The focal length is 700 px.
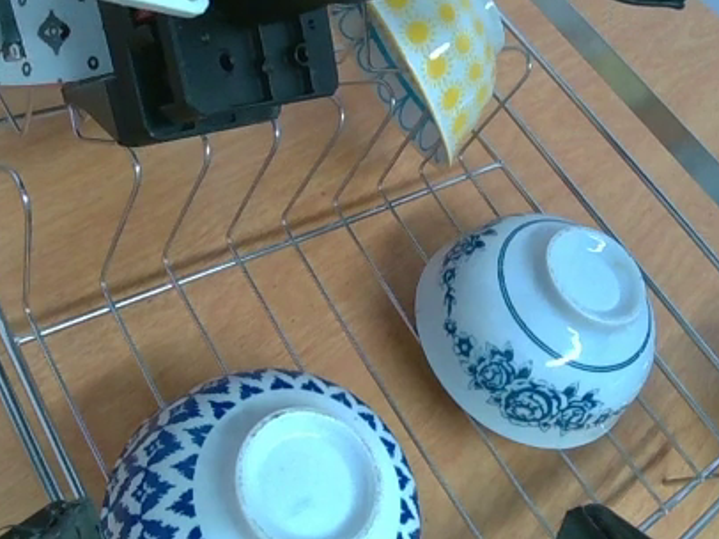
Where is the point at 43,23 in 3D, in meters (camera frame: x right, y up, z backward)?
(-0.113, 0.087, -0.243)

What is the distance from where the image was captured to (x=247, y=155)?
38.2 centimetres

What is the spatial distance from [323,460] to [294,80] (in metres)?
0.119

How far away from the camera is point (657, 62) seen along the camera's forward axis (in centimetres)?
57.8

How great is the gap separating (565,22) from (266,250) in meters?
0.193

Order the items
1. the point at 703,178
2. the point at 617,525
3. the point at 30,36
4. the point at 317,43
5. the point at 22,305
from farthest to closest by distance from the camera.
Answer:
the point at 703,178 > the point at 22,305 > the point at 30,36 > the point at 317,43 > the point at 617,525

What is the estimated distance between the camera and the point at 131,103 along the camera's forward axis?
190 mm

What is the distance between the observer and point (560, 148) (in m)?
0.478

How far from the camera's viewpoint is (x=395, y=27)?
0.292m

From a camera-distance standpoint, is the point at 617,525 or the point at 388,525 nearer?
the point at 617,525

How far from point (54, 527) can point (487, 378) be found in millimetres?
243

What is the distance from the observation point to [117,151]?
0.355m

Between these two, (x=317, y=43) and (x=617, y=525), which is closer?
(x=617, y=525)

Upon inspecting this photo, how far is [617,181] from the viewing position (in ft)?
1.568

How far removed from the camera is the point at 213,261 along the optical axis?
33.9cm

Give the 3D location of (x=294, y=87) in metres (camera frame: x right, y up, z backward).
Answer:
(-0.020, 0.055, -0.212)

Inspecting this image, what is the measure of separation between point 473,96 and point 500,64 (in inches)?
7.78

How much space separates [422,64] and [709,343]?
0.850 ft

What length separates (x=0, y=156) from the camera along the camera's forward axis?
1.082 ft

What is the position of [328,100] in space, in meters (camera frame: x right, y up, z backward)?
(-0.019, 0.103, -0.427)

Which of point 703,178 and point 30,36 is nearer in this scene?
point 30,36

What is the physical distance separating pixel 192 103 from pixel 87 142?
0.640 ft

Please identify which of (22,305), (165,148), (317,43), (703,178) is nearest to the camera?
(317,43)
